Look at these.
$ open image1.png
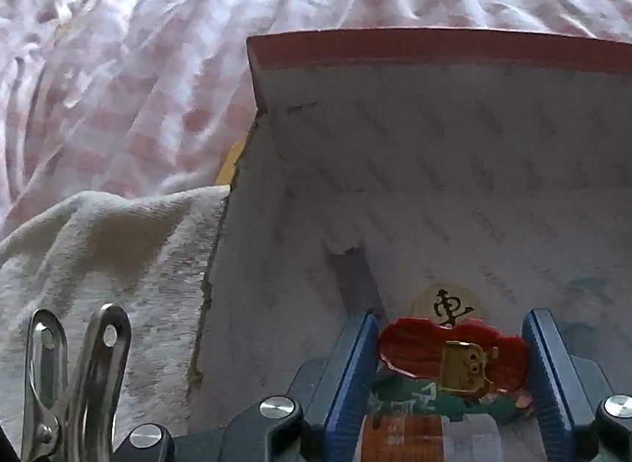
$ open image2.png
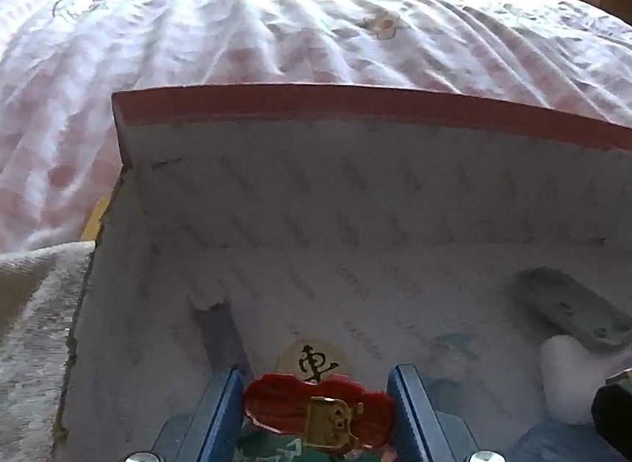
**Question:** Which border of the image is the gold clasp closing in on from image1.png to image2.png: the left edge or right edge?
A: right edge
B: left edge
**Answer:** B

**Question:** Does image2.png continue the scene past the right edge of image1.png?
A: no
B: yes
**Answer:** B

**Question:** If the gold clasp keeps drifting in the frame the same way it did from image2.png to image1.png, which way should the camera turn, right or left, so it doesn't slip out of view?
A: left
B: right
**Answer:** B

